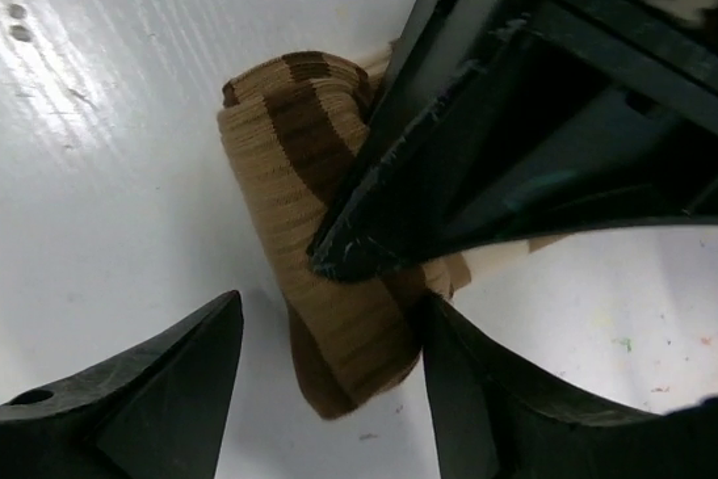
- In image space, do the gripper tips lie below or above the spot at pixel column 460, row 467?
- Above.
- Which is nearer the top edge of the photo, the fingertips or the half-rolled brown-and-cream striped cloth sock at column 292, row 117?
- The half-rolled brown-and-cream striped cloth sock at column 292, row 117.
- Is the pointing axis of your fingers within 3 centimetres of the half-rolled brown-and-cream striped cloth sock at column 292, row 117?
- no
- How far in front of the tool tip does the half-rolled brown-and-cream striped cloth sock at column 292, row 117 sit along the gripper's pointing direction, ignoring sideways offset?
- About 0.024 metres.
